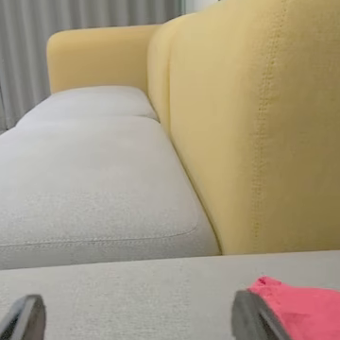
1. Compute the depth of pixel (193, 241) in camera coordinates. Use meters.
0.716 meters
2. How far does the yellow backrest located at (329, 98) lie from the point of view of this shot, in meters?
0.609 meters
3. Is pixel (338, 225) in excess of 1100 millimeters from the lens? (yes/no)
no
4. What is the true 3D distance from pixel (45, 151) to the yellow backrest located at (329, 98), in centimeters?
67.7 centimeters
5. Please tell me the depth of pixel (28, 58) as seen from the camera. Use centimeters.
382.4 centimeters
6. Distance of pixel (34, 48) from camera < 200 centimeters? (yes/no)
no
